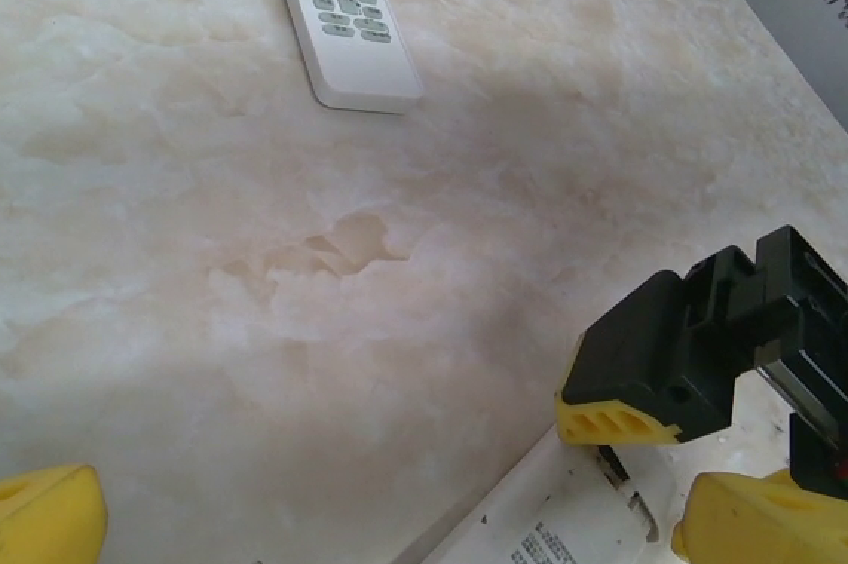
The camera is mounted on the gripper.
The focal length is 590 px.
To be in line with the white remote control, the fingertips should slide 0.7 inches left.
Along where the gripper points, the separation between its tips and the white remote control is 8.9 inches.
